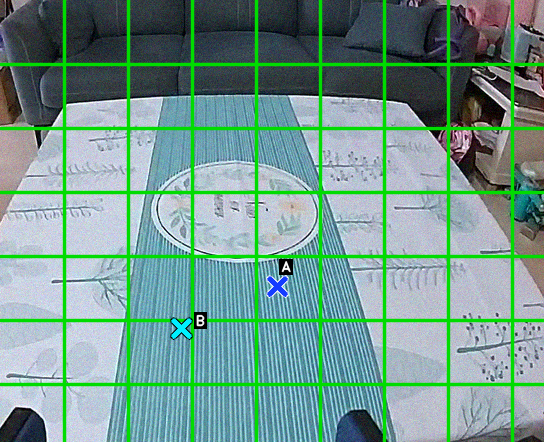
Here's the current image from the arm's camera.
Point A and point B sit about 0.11 meters from each other.
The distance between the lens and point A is 0.45 meters.
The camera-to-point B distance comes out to 0.40 meters.
